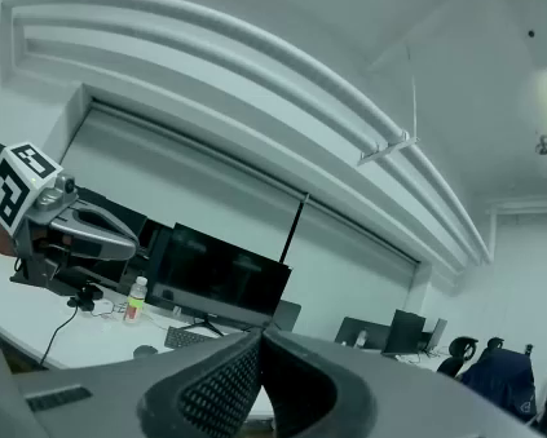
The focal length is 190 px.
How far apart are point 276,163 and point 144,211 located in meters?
0.894

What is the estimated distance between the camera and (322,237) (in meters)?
1.562

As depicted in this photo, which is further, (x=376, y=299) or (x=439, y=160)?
(x=439, y=160)

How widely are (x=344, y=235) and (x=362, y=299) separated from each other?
26.11 inches

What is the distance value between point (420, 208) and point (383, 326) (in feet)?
3.752

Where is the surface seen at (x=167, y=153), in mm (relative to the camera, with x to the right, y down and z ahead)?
(-697, -447, 1171)

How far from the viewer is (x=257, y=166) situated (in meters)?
1.339

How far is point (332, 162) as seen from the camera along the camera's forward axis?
4.324 feet

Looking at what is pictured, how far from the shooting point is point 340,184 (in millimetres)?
1433

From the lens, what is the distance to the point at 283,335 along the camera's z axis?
0.094 m

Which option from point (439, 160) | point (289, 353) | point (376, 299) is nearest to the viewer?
point (289, 353)

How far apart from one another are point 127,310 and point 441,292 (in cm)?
314.1

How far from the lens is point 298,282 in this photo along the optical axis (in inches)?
57.19

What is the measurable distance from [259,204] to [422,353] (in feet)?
7.783

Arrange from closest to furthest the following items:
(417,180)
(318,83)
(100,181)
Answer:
(318,83) < (100,181) < (417,180)

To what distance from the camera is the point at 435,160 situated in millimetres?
2063

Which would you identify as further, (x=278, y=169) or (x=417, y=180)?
(x=417, y=180)

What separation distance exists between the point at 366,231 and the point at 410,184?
2.072 ft

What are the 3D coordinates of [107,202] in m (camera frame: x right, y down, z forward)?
(-0.701, -0.083, 0.678)

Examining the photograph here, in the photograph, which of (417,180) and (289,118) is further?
(417,180)

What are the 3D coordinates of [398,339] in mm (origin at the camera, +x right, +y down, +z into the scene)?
(902, 837, 1108)

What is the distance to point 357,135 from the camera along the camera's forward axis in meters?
1.030

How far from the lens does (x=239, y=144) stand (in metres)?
1.146
